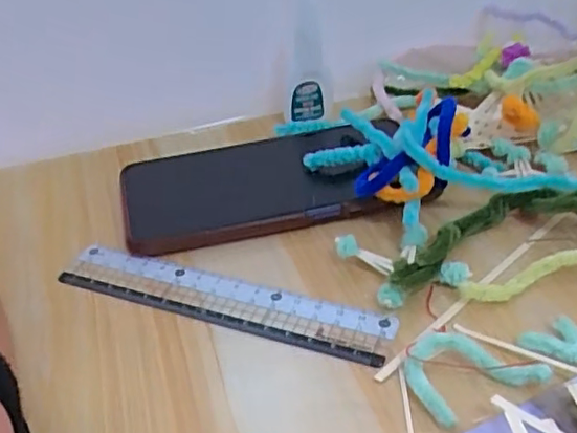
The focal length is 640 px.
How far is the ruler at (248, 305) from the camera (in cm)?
29.1
